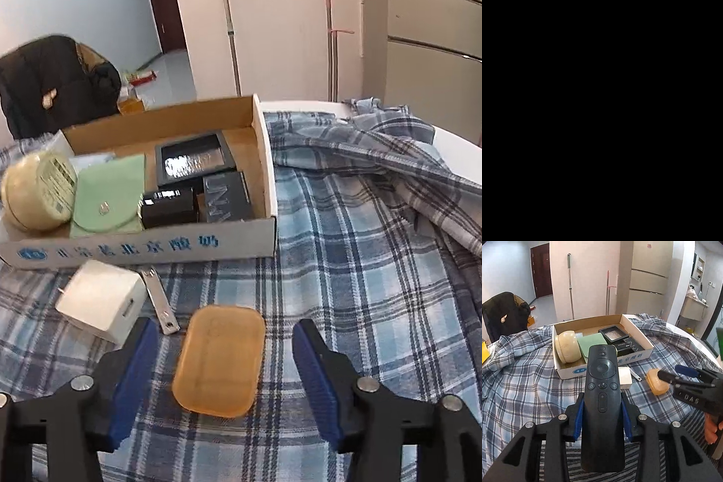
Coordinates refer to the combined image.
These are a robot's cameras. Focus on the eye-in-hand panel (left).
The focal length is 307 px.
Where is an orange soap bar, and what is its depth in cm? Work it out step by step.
Position in the image: (218, 367)
Opposite edges: (180, 352), (262, 367)
Size in pixels = √((262 − 180)² + (367 − 352)²) = 83 px
True size ≈ 3.9 cm
Depth = focal length × true size / size in pixels = 307 × 3.9 / 83 = 14.4 cm
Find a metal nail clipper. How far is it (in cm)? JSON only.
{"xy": [161, 305], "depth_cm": 19.2}
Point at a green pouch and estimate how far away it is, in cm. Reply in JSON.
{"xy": [108, 204], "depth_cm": 24.8}
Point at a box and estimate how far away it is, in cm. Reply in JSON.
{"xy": [143, 252], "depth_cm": 20.7}
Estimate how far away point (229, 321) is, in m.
0.15
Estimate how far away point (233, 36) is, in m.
1.31
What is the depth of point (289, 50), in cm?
131.6
